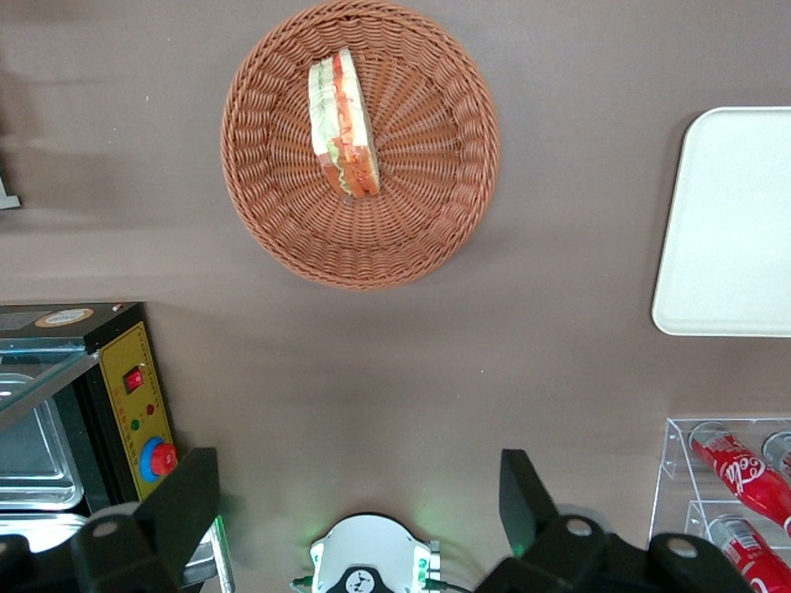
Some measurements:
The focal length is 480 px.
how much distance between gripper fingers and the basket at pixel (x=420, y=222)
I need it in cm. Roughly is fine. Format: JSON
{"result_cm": 43}
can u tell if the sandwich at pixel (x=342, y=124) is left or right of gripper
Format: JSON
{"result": "left"}
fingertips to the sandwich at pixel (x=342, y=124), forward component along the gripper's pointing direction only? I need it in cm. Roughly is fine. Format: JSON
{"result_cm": 31}
